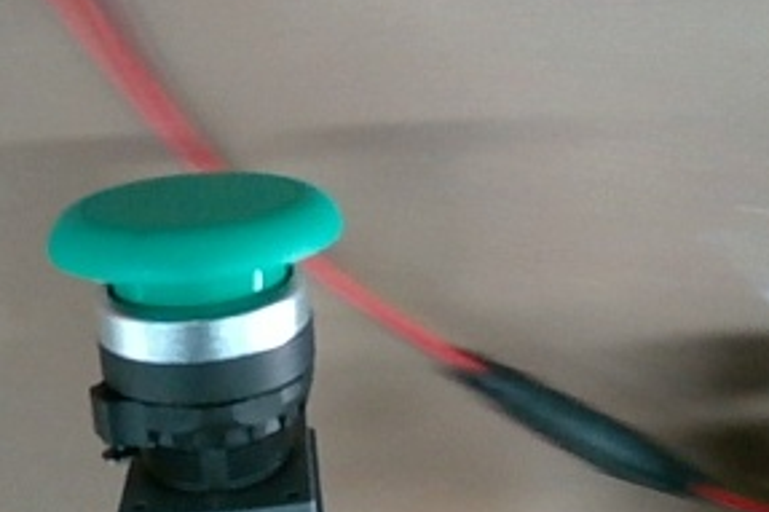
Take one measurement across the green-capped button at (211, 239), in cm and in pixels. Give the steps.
Actual size: about 3.6 cm
Opposite edges: (49, 239), (333, 239)
Size in the image = 333 - 49 = 284 px
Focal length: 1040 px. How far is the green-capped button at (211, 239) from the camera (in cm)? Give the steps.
Depth = focal length * actual size / size in the image = 1040 * 3.6 / 284 = 13.2 cm
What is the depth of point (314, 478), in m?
0.14
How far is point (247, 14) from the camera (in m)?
0.18
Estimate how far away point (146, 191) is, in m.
0.14
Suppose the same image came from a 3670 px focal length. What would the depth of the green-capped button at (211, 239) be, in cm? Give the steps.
Depth = focal length * actual size / size in the image = 3670 * 3.6 / 284 = 46.5 cm
